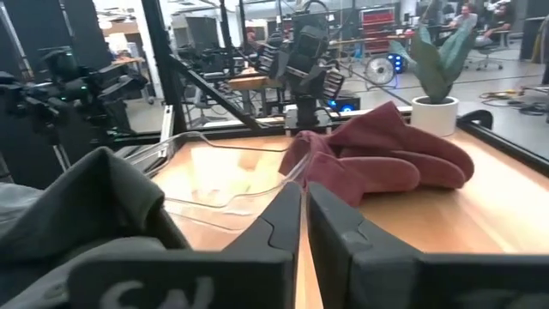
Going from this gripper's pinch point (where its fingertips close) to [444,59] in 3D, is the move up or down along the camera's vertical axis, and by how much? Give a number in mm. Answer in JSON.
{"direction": "up", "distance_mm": 219}

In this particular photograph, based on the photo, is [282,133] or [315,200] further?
[282,133]

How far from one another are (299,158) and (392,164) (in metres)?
0.134

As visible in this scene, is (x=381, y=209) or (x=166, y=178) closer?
(x=381, y=209)

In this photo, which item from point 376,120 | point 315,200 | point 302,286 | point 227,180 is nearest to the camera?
point 315,200

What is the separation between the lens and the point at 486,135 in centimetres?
59.2

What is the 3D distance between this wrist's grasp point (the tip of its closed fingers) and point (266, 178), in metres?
0.450

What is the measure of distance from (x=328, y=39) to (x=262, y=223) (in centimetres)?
55.3

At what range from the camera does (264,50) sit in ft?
1.845

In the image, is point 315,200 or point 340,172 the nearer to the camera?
point 315,200

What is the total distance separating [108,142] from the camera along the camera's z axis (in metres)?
0.905

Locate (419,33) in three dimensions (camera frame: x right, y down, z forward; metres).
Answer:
(0.289, -0.245, 0.551)

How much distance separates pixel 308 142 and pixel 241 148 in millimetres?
367

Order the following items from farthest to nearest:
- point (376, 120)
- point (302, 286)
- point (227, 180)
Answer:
point (227, 180) > point (376, 120) > point (302, 286)

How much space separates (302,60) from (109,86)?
0.676m

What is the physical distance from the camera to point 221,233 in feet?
1.326

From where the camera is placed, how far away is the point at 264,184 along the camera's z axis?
530 millimetres

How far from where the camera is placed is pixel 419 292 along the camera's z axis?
0.037m

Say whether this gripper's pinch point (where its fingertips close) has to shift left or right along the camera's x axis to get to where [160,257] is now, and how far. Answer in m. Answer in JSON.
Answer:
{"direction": "left", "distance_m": 0.025}

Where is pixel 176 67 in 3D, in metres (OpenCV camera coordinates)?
(-0.263, -0.236, 0.744)

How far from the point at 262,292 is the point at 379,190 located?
1.306 ft

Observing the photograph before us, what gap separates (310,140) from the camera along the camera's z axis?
40.1 cm

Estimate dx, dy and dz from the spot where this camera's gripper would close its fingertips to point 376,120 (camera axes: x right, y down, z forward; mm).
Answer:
(126, -65, 264)

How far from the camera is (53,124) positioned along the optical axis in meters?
0.749

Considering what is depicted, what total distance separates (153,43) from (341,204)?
2.513ft

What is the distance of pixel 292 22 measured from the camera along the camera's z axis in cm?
57.5

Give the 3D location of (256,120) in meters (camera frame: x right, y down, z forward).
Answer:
(-0.052, -0.104, 0.836)
